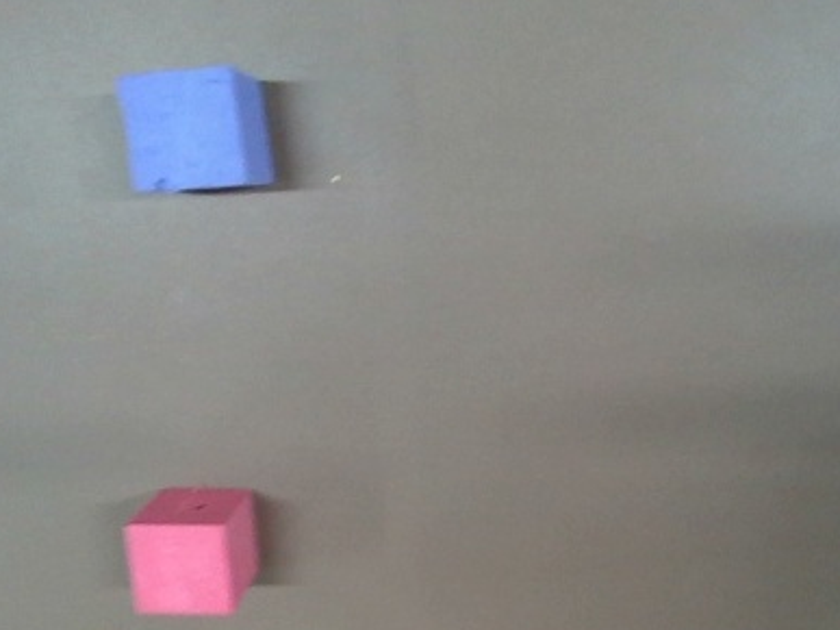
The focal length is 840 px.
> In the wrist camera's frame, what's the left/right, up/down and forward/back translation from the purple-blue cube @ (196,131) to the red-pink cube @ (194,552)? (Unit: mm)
Left: 22mm, down: 229mm and forward: 67mm.
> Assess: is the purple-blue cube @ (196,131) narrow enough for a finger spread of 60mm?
No.
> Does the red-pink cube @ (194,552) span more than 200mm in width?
No.
